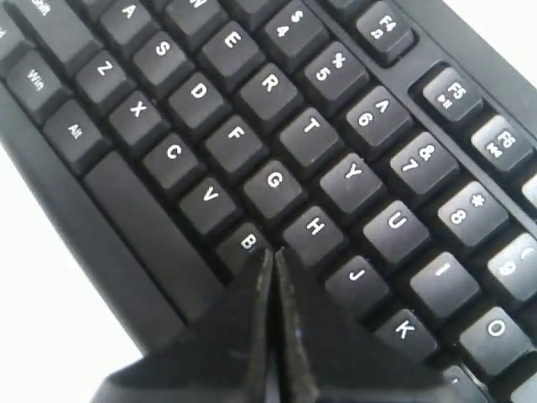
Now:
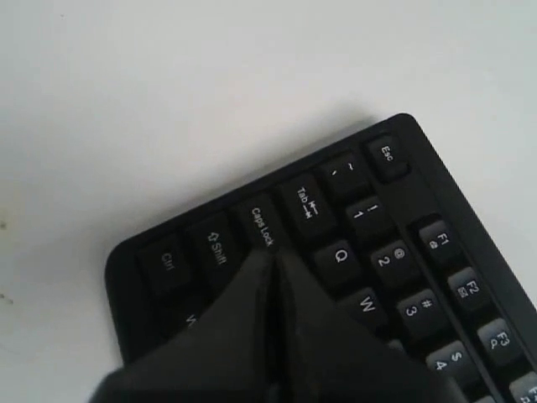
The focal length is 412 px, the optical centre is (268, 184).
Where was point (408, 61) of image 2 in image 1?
out of view
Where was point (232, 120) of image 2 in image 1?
out of view
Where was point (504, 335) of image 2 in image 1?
out of view
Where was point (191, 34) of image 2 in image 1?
out of view
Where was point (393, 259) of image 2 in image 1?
out of view
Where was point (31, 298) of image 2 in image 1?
out of view
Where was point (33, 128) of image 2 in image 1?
out of view
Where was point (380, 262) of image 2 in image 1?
out of view
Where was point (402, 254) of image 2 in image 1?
out of view
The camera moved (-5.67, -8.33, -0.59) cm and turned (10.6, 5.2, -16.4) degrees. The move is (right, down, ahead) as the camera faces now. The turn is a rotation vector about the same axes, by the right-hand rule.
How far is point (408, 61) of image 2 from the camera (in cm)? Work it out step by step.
In image 1: out of view, so can't triangulate
Estimated depth: about 20.3 cm
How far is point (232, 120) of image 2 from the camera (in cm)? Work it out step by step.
In image 1: out of view, so can't triangulate
Estimated depth: about 19.4 cm
